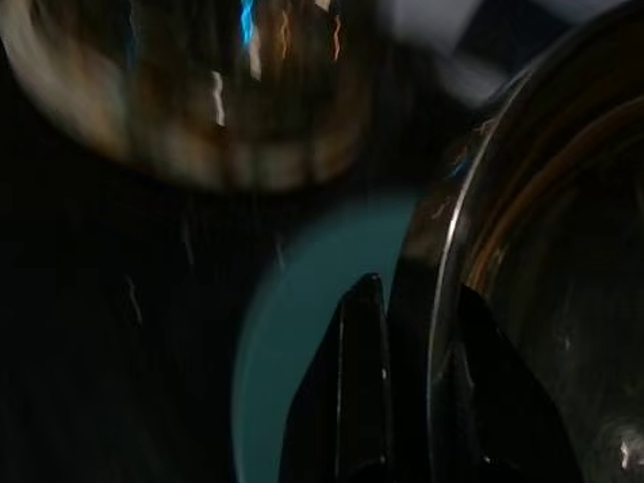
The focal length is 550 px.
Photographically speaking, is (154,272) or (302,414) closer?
(302,414)

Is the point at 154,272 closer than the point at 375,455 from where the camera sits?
No

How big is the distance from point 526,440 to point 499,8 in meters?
0.364

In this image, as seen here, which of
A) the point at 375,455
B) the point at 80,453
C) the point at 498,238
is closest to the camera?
the point at 375,455

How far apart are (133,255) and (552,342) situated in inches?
6.05

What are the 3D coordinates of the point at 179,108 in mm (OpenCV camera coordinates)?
(-64, -60, 249)

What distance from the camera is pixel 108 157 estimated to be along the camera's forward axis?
236mm

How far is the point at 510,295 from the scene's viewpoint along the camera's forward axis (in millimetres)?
123

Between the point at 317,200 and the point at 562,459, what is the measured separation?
211 mm

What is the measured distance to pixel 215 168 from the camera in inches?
9.86

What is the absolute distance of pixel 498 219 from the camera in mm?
119

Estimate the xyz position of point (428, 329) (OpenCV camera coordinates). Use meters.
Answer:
(0.015, 0.012, 0.076)

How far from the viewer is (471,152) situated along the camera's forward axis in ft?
0.265

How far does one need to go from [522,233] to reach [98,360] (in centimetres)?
13.9

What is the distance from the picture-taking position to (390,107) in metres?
0.340

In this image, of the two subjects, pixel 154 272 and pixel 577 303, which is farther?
pixel 154 272

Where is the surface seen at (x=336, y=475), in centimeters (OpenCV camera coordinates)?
(0.2, 2.7, 6.4)

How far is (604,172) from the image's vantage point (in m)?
0.130

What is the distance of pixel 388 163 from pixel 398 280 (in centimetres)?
23.2

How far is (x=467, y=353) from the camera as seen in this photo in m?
0.075

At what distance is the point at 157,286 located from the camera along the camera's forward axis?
209 millimetres

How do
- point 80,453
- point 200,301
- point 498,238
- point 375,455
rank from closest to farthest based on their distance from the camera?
point 375,455 < point 498,238 < point 80,453 < point 200,301

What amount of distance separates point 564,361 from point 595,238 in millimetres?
31
